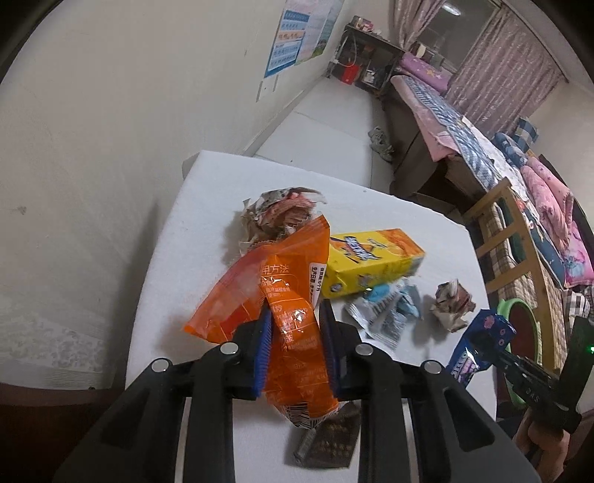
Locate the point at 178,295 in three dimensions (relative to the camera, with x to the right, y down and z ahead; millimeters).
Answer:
(-114, 43, 196)

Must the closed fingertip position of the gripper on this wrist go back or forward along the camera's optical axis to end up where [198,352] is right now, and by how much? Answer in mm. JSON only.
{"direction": "forward", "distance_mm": 47}

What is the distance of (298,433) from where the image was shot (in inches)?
6.39

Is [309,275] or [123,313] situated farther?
[123,313]

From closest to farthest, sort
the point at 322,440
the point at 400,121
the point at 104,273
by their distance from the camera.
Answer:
the point at 322,440 < the point at 104,273 < the point at 400,121

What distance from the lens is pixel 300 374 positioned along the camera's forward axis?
0.10 m

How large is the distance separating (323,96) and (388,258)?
190.7cm

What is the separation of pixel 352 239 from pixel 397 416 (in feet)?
0.69

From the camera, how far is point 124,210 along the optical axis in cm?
32.1

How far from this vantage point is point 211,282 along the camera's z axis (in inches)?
8.37

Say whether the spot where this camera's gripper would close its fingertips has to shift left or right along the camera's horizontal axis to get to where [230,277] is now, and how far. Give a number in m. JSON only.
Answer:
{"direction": "left", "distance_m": 0.044}

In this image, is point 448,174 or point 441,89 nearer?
point 448,174

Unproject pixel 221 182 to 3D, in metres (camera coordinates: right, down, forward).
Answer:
(-0.097, -0.088, 0.275)

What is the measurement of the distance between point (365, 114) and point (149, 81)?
1.87 meters

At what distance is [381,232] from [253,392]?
0.24 m

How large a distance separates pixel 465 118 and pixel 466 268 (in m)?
1.77

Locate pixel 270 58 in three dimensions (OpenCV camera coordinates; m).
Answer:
(-0.094, -0.663, 0.577)

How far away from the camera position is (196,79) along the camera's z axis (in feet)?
1.08

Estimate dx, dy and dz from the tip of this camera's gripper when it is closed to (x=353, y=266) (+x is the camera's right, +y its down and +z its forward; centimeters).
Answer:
(5.1, -2.0, 7.2)

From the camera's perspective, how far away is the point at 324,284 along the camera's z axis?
0.679ft

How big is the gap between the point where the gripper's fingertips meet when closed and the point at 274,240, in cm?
10.0

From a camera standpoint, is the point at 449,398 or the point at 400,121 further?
the point at 400,121

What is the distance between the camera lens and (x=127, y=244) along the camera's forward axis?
36.3 cm

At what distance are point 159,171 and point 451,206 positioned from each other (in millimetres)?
1045

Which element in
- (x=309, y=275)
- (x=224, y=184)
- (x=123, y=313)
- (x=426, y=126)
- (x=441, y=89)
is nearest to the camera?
(x=309, y=275)

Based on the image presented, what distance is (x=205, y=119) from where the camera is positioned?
462 millimetres

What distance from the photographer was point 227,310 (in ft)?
0.47
